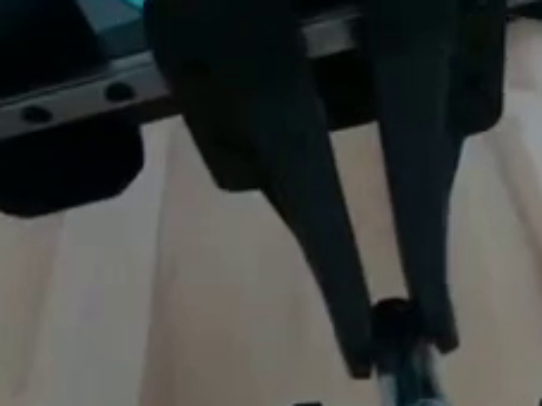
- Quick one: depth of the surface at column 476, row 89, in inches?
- around 7.0 inches
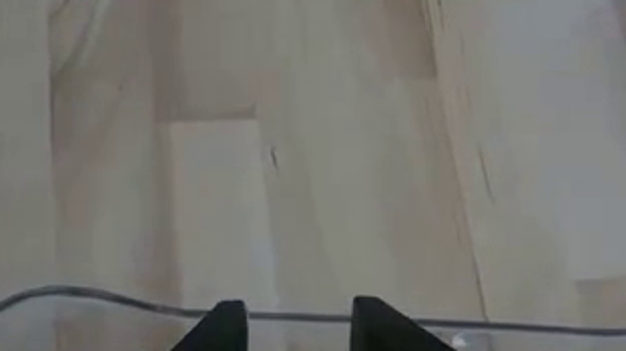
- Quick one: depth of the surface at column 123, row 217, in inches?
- around 10.4 inches
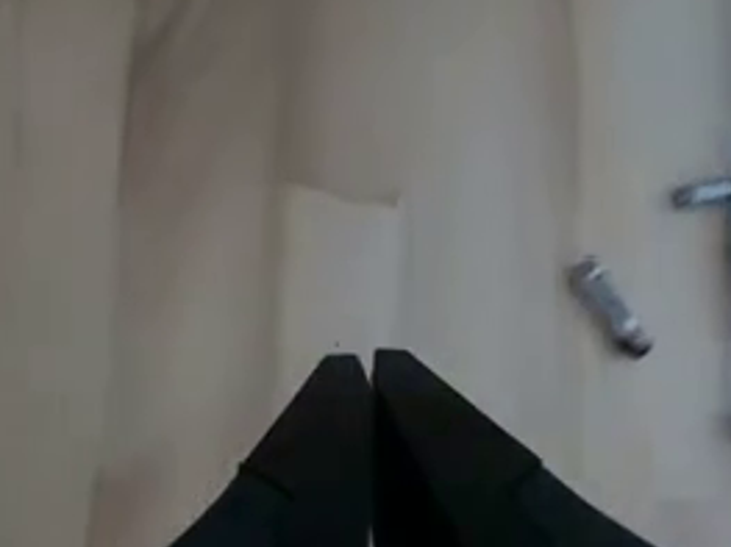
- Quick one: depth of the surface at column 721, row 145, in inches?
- around 16.3 inches
